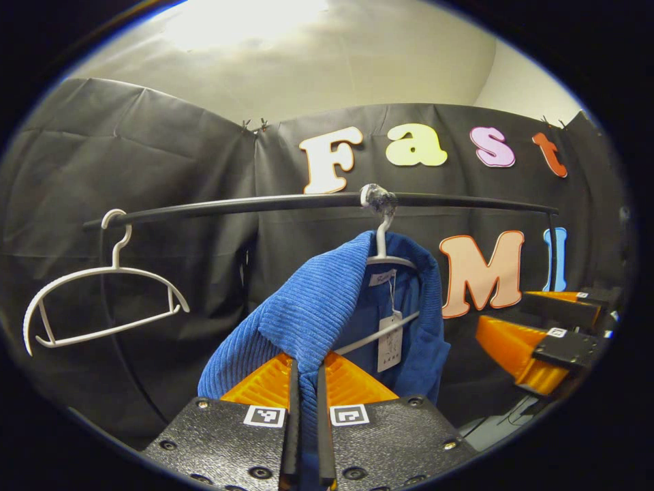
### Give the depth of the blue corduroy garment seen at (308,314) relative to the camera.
About 5 inches

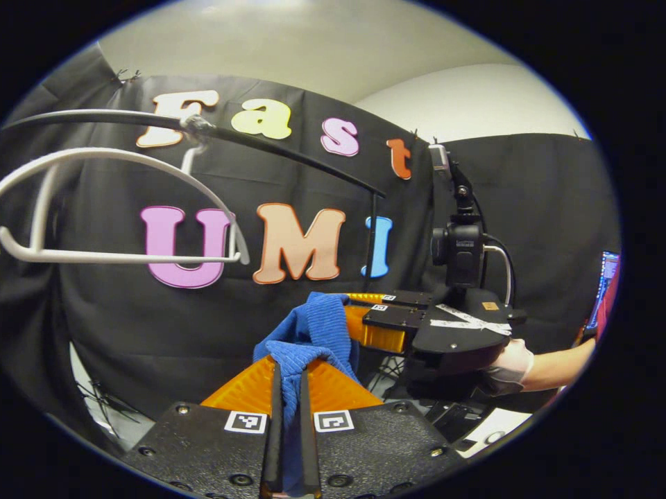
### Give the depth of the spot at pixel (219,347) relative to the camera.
About 25 inches

